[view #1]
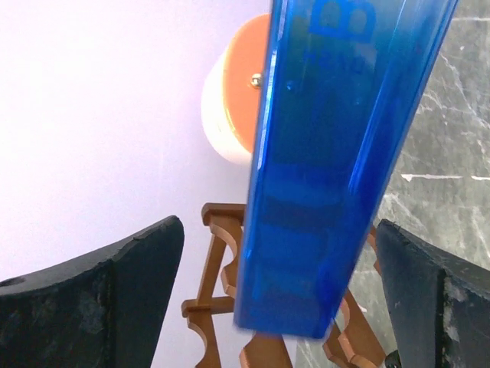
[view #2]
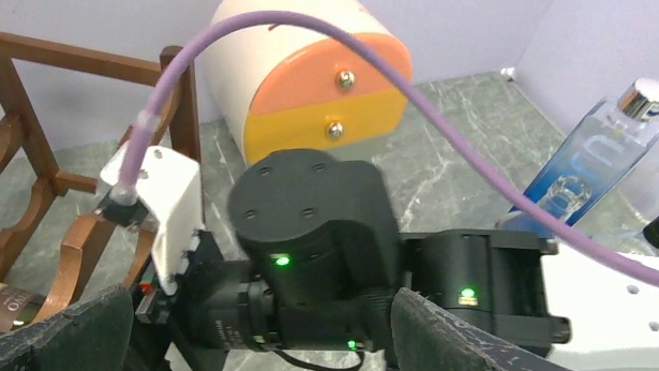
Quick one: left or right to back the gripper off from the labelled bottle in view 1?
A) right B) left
B
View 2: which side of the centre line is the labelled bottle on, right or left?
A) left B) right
B
